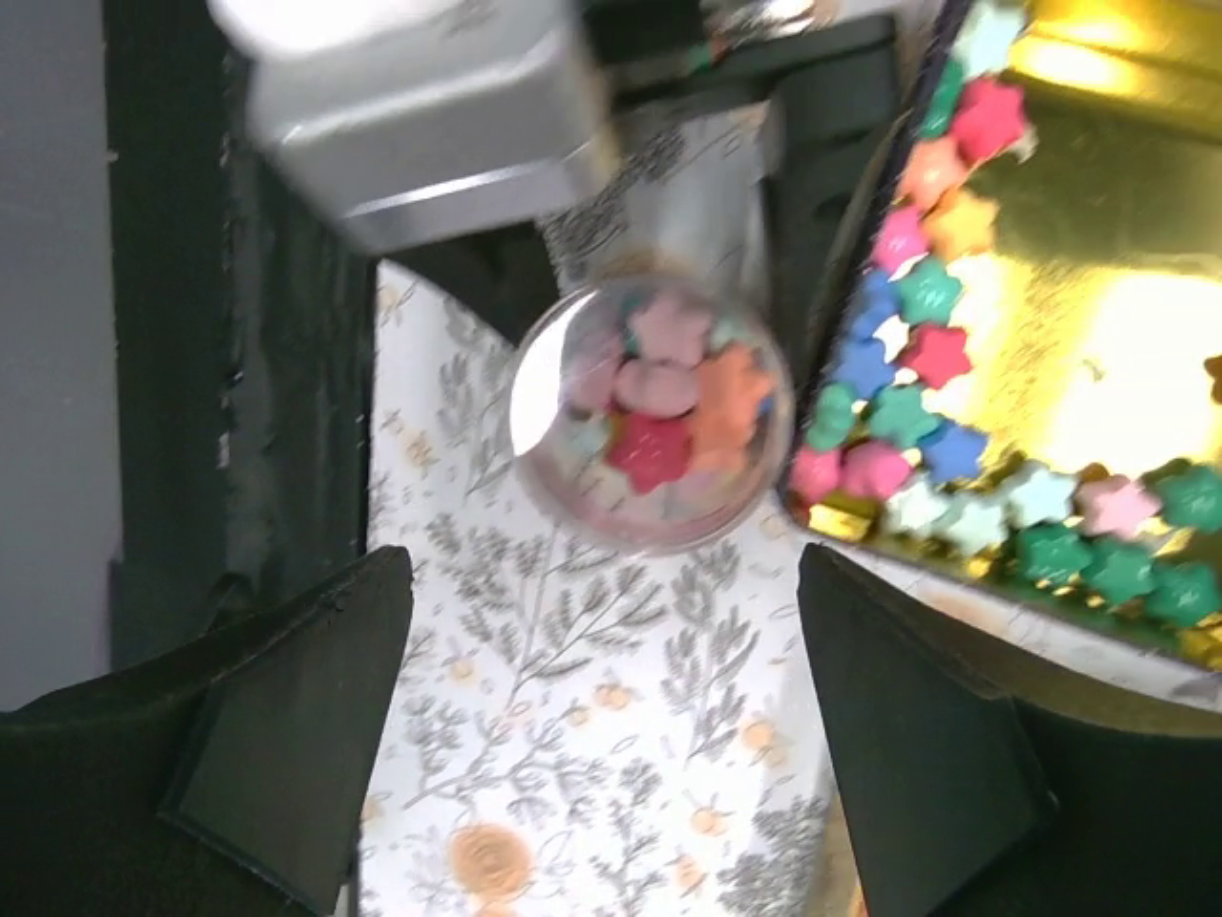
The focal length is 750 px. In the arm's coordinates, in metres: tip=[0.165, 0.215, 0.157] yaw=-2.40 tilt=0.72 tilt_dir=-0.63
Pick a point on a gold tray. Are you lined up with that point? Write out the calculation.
Gold tray: at (1093, 310)
Going straight down, the gripper lands at: (634, 515)
Offset right in the image ≈ 0.142 m
Offset up in the image ≈ 0.054 m
Image right, in the arm's axes = (cos(yaw), sin(yaw)) = (cos(-2.40), sin(-2.40)) = (-0.737, -0.675)
Image up, in the arm's axes = (-sin(yaw), cos(yaw)) = (0.675, -0.737)
Move = offset right × image right + offset up × image up = 0.142 × (-0.737, -0.675) + 0.054 × (0.675, -0.737) = (-0.068, -0.136) m
Target = tip + move = (0.165, 0.215) + (-0.068, -0.136) = (0.097, 0.079) m
Length of the move = √((-0.068)² + (-0.136)²) = 0.152 m
Lined up (within 0.02 m)? 0.152 ≥ 0.02, so no
